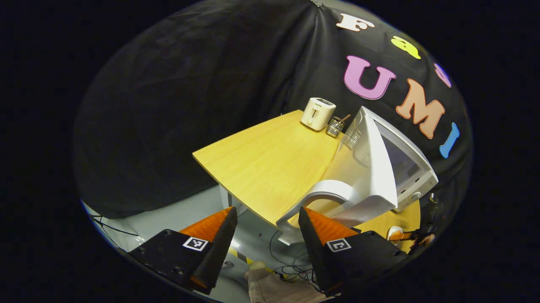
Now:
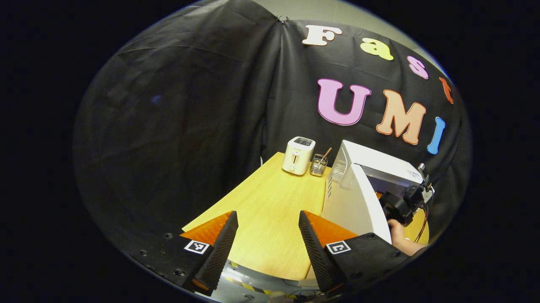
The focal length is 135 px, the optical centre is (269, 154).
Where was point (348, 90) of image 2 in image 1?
[374, 69]
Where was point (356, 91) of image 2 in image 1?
[382, 72]
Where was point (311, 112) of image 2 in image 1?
[337, 81]
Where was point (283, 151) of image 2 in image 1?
[303, 108]
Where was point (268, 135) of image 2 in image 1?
[293, 93]
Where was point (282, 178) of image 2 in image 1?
[298, 128]
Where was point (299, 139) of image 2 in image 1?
[321, 99]
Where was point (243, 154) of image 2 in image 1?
[265, 107]
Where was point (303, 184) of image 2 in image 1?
[318, 139]
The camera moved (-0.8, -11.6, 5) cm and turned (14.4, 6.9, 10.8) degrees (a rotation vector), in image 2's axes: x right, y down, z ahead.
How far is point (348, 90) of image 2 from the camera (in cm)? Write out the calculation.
Match in image 1: (374, 69)
Lens distortion: too large to triangulate
Depth by eye: about 61.2 cm
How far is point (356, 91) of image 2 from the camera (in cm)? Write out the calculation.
Match in image 1: (382, 72)
Lens distortion: too large to triangulate
Depth by eye: about 58.2 cm
